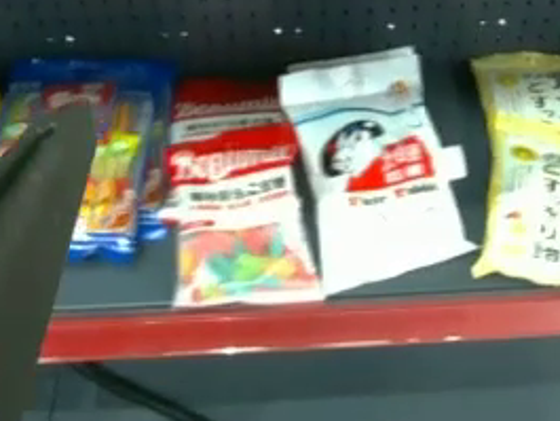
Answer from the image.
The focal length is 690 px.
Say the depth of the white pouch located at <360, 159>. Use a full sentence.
The distance between the lens and the white pouch located at <360, 159> is 63.8 centimetres.
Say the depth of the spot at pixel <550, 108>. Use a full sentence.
The distance between the lens and the spot at pixel <550, 108> is 69.9 centimetres.
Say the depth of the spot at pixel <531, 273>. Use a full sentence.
The distance between the lens and the spot at pixel <531, 273> is 58.8 centimetres.
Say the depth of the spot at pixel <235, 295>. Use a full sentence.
The distance between the lens and the spot at pixel <235, 295> is 59.9 centimetres.
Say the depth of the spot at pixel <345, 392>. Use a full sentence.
The distance between the lens and the spot at pixel <345, 392> is 96.0 centimetres.
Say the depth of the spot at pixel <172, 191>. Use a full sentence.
The distance between the lens and the spot at pixel <172, 191> is 64.2 centimetres.
